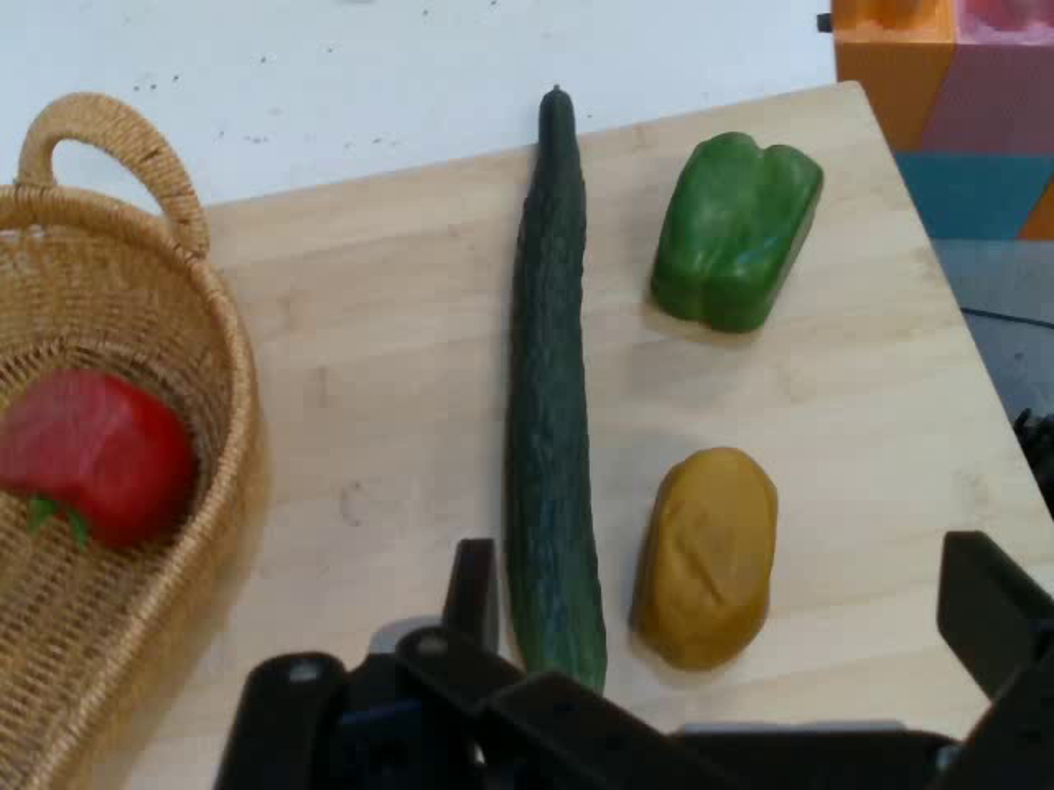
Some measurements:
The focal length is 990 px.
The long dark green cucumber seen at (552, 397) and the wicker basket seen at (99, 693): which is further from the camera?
the long dark green cucumber

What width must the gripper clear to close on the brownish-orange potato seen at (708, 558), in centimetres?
about 5.2cm

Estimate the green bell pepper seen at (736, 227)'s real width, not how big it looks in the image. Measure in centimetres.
about 6.3cm

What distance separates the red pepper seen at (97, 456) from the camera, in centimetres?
about 41.5cm

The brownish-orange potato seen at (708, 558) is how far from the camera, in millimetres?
about 392mm

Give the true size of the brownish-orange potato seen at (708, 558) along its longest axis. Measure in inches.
about 3.6in

